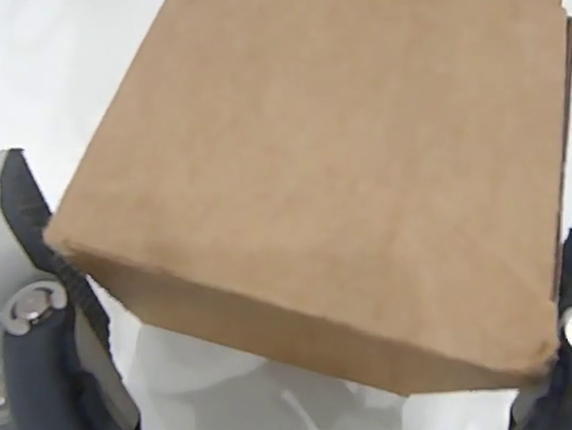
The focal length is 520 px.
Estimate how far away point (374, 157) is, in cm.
8.8
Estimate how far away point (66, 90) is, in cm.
17.5
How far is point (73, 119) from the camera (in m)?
0.171
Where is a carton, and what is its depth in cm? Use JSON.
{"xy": [342, 150], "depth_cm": 8.8}
